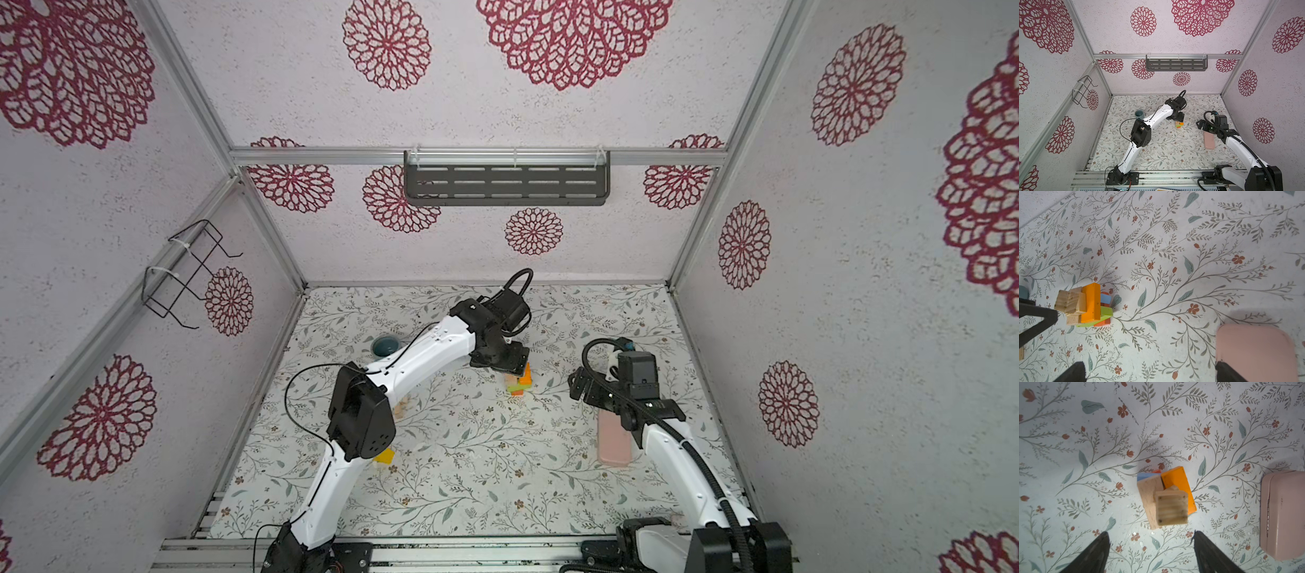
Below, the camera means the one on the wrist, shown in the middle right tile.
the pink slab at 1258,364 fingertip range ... 120mm.
